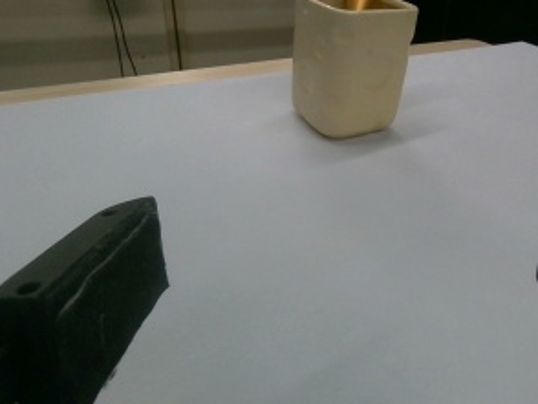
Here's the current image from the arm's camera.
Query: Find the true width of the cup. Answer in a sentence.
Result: I'd estimate 9.5 cm.
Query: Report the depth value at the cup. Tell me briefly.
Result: Estimated at 29.7 cm.
